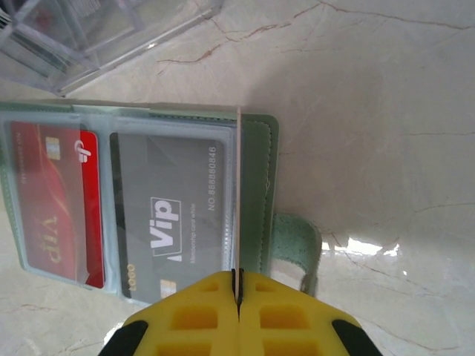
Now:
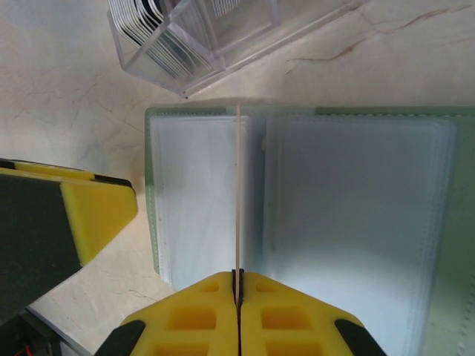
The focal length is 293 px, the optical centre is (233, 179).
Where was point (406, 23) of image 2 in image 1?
[249, 33]
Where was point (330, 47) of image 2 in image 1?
[193, 51]
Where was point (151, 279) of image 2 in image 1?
[47, 289]
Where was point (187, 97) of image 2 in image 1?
[64, 96]
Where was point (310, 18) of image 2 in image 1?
[174, 24]
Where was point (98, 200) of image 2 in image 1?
out of view
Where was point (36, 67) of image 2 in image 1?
out of view
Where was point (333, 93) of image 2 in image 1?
[200, 92]
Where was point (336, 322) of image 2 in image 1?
on the gripper
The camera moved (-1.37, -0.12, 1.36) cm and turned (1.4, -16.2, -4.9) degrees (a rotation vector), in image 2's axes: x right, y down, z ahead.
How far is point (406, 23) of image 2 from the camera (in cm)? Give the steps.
Same point in image 1: (249, 33)
Lens distortion: small
Without the rotation = (249, 33) rotated by (-1.4, 16.2, 4.9) degrees = (348, 39)
Parallax in x = 348 - 406 = -58 px
Pixels from centre = 348 - 233 = 115 px
Depth = (focal length * move right - pixels from centre * move ahead) / parallax = (293 * (-1.37) - 115 * 1.36) / (-58) = (-401.41 - 156.4) / (-58) = -557.81 / (-58) = 9.6 cm
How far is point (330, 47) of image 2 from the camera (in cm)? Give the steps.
Same point in image 1: (193, 51)
Lens distortion: small
Without the rotation = (193, 51) rotated by (-1.4, 16.2, 4.9) degrees = (287, 59)
Parallax in x = 287 - 330 = -43 px
Pixels from centre = 287 - 233 = 54 px
Depth = (focal length * move right - pixels from centre * move ahead) / parallax = (293 * (-1.37) - 54 * 1.36) / (-43) = (-401.41 - 73.44) / (-43) = -474.85 / (-43) = 11.0 cm
